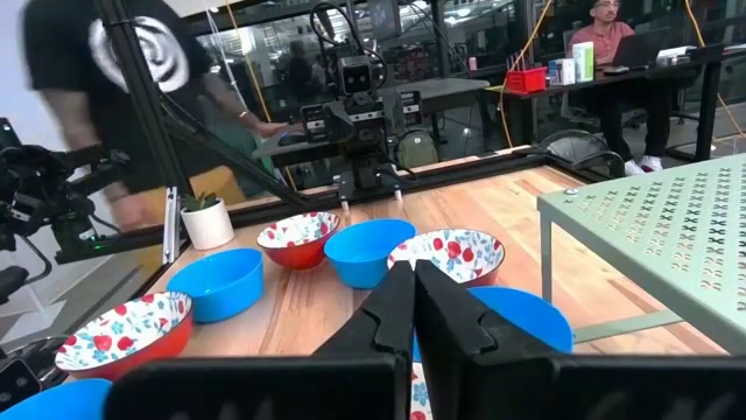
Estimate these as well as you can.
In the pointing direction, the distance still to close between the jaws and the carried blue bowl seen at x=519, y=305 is 17.4 cm.
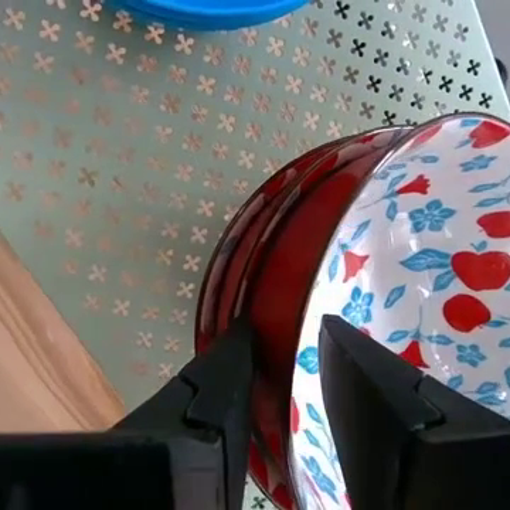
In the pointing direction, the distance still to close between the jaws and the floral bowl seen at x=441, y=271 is 4.6 cm.
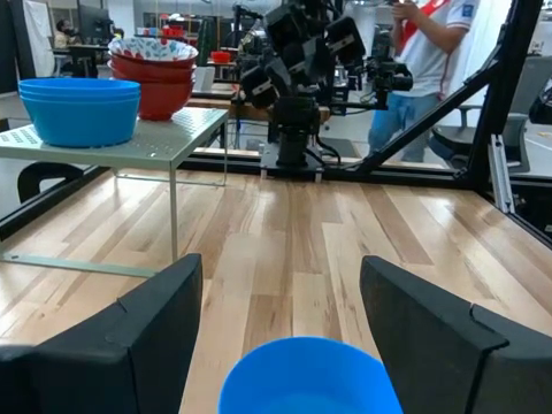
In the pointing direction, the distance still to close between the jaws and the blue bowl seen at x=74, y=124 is 26.8 cm.
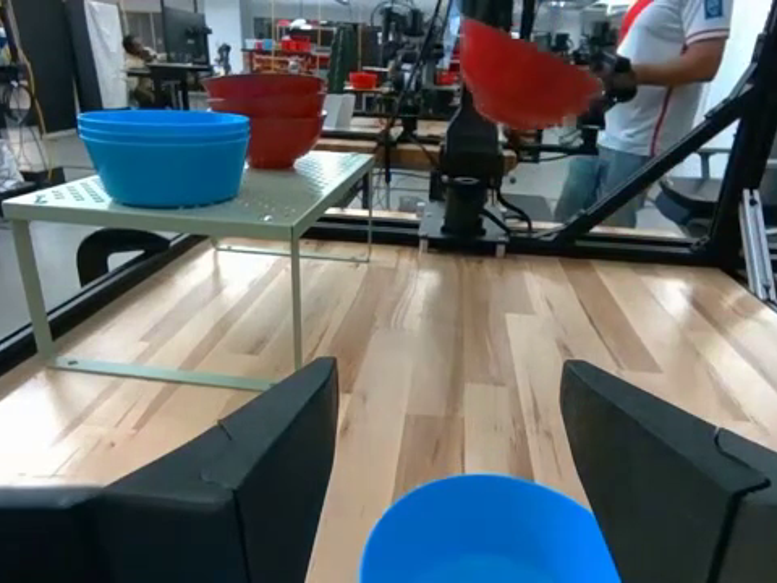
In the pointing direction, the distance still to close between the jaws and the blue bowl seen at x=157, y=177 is 26.9 cm.
